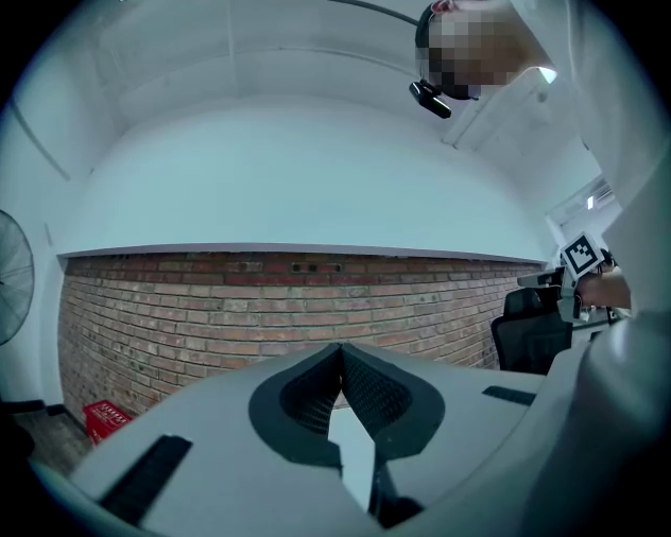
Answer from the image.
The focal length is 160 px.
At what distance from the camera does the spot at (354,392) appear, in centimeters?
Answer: about 9.1cm
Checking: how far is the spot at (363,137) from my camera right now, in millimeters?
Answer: about 944mm
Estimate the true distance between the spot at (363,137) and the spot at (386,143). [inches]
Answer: about 7.2in
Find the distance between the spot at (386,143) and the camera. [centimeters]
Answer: about 97.6cm
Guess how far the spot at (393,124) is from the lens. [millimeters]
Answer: about 1144mm
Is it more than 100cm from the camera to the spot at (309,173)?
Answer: no
